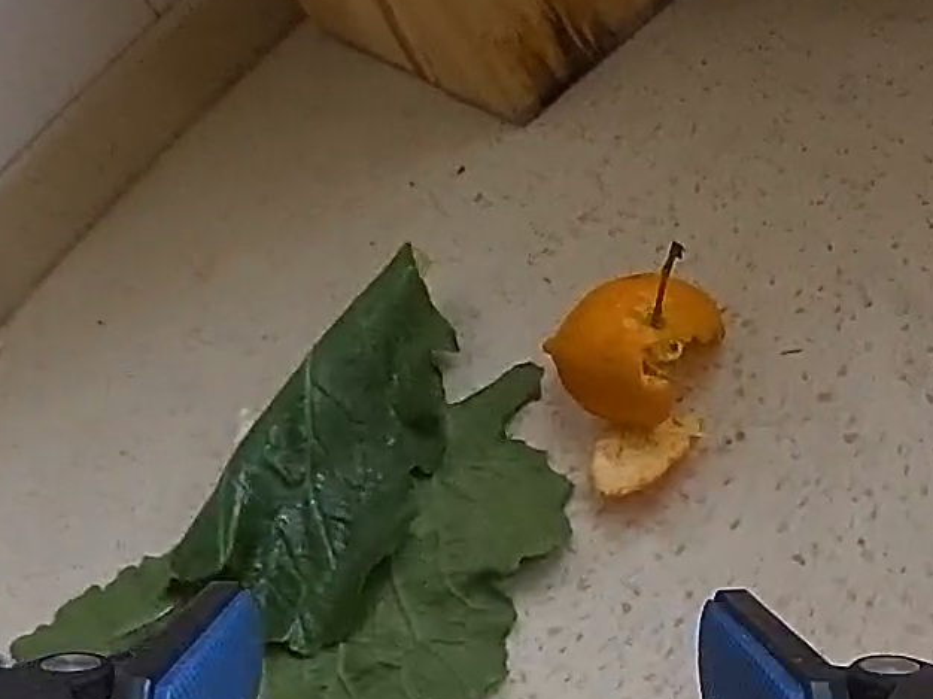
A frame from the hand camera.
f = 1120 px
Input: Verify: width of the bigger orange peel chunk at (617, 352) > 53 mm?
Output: no
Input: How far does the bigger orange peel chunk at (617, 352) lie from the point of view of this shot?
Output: ~227 mm
